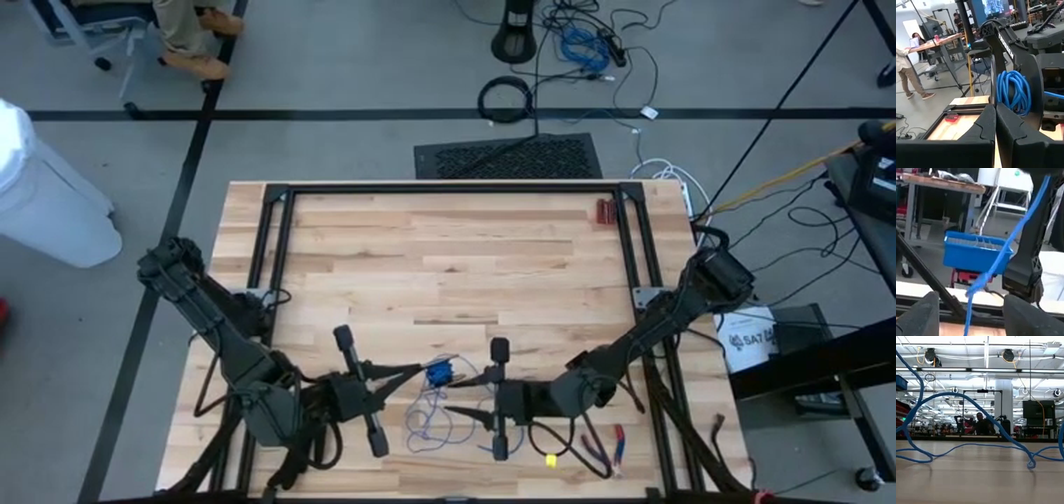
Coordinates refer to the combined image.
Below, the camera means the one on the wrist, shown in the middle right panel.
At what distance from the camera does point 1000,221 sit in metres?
5.125

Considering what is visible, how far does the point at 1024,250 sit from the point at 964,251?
54.82 inches

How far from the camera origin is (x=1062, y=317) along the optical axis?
2.217 ft

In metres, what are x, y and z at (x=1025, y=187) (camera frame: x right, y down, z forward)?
(0.825, -1.183, 4.775)

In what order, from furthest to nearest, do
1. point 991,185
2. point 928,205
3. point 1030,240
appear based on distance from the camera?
point 991,185 > point 928,205 > point 1030,240

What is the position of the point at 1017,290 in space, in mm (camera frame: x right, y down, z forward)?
(84, 91, 590)

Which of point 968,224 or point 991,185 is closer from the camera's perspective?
point 968,224

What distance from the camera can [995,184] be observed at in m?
4.675

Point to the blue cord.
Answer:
(969,314)

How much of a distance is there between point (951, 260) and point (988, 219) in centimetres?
317.5

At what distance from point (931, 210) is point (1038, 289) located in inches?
106.03

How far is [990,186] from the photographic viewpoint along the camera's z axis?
15.305 feet

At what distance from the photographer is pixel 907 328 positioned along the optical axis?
0.224 ft

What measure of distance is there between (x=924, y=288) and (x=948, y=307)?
0.535 ft

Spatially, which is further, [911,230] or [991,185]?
[991,185]

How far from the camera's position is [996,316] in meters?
0.617

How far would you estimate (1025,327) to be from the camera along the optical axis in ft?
0.274

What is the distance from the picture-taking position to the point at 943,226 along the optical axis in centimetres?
314.0
